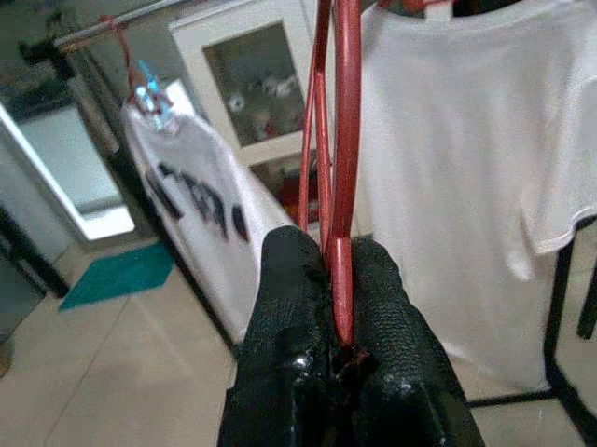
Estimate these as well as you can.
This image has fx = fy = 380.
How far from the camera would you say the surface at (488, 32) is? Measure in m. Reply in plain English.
From the lens, the surface at (488, 32) is about 0.419 m away.
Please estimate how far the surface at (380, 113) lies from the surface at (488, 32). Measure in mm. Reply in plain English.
Taking depth into account, the surface at (380, 113) and the surface at (488, 32) are 190 mm apart.
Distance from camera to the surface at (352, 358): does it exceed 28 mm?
yes
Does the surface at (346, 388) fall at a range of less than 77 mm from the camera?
yes
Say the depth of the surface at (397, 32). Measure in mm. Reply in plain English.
Relative to the camera, the surface at (397, 32) sits at a depth of 492 mm.
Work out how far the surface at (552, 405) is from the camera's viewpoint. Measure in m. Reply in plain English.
From where the picture was taken, the surface at (552, 405) is about 0.808 m away.
